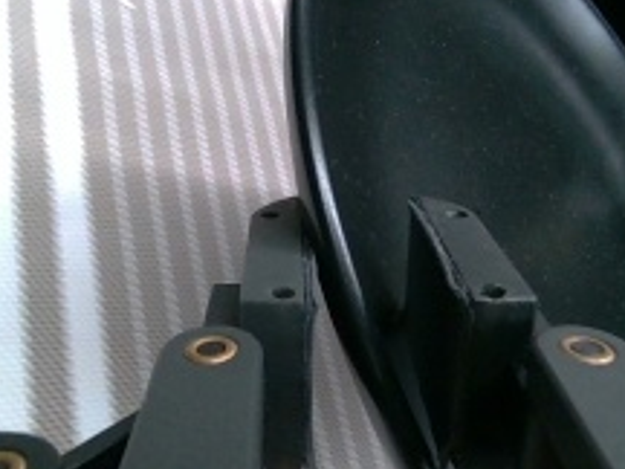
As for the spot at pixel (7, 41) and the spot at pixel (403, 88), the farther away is the spot at pixel (7, 41).
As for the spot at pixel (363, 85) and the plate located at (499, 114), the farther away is the plate located at (499, 114).
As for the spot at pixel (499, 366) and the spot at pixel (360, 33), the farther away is the spot at pixel (360, 33).
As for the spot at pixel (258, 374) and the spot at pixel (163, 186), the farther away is the spot at pixel (163, 186).
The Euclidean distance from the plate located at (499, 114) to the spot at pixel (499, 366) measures 13.8 centimetres.
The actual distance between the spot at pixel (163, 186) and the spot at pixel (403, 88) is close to 9.8 centimetres.
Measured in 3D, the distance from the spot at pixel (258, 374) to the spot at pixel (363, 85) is 10.8 centimetres.
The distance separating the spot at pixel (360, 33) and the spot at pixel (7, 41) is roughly 12.4 centimetres.
